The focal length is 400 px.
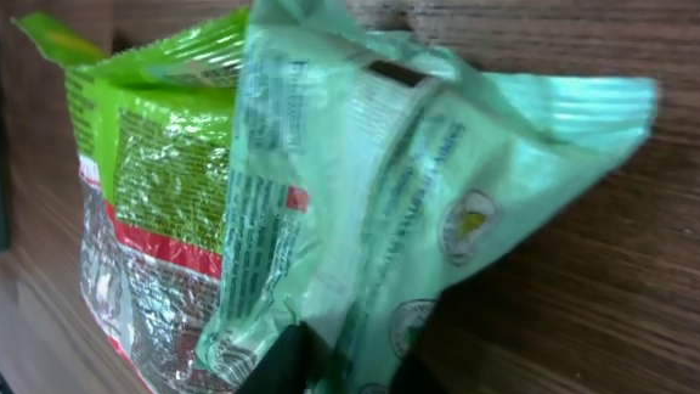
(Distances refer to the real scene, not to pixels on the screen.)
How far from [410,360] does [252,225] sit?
0.04 metres

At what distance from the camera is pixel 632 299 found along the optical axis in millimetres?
81

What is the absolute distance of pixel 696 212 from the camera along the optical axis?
0.07 m

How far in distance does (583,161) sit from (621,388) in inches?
2.23

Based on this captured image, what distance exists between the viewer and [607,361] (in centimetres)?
8.6

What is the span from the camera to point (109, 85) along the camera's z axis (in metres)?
0.13

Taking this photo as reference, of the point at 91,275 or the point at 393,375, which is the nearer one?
the point at 393,375

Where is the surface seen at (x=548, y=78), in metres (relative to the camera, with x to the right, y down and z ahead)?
(0.034, -0.020, 0.067)

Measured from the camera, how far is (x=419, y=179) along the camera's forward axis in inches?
2.44

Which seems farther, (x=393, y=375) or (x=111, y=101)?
(x=111, y=101)

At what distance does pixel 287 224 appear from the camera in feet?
0.29

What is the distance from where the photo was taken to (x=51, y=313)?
1.001ft

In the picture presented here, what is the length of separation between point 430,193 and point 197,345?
104 mm

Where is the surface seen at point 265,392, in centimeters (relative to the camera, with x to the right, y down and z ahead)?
(-1.3, 3.1, 6.1)

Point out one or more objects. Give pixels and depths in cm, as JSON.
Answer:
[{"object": "mint packet", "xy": [419, 189], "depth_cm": 6.2}, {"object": "green bag", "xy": [152, 189], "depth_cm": 12.8}]

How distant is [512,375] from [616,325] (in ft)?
0.09

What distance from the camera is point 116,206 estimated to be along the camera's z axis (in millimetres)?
139

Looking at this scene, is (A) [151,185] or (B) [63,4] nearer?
(A) [151,185]
